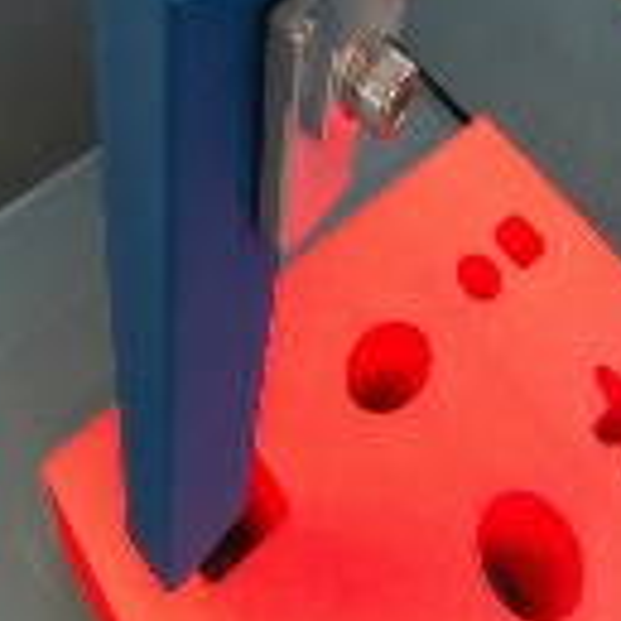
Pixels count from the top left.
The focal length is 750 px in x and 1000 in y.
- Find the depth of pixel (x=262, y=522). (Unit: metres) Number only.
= 0.277
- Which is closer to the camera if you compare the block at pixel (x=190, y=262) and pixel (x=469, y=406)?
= block at pixel (x=190, y=262)
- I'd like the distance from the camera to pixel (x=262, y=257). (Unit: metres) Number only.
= 0.155
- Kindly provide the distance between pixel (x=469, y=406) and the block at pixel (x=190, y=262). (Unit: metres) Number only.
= 0.174
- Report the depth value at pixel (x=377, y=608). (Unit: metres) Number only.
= 0.249
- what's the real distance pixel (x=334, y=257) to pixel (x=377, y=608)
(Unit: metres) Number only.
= 0.107
